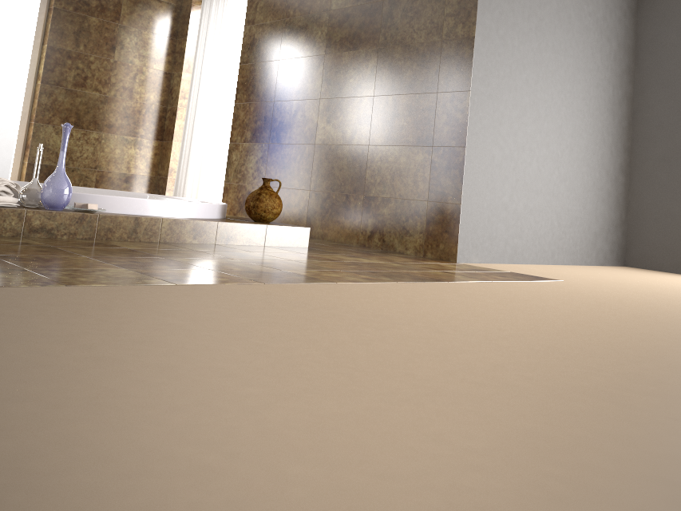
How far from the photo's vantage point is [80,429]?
90cm

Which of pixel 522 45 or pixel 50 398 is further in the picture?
pixel 522 45

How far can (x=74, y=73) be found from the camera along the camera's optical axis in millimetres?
6292

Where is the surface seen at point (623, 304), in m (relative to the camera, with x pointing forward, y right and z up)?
(2.91, 1.16, -0.20)

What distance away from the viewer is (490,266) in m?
4.32

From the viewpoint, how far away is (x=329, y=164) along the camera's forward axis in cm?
517

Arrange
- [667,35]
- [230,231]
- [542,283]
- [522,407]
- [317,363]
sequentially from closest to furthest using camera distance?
1. [522,407]
2. [317,363]
3. [542,283]
4. [230,231]
5. [667,35]

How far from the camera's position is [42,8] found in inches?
240

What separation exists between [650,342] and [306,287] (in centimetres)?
109

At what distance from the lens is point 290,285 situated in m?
2.44

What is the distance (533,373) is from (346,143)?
3.74 m

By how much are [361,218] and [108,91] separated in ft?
10.4

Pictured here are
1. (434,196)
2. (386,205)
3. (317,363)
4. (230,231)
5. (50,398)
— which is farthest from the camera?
(386,205)

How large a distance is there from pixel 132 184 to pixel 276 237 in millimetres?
3280

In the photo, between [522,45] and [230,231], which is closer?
[230,231]

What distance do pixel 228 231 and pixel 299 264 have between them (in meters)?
0.84

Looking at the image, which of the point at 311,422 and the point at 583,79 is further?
the point at 583,79

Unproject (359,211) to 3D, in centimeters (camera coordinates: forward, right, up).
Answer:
(492, 14, 31)

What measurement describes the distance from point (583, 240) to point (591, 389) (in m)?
4.25

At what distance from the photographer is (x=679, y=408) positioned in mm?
1293

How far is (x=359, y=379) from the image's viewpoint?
1269 millimetres

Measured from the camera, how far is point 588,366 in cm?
158

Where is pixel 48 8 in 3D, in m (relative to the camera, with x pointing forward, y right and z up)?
(6.14, -2.71, 2.26)
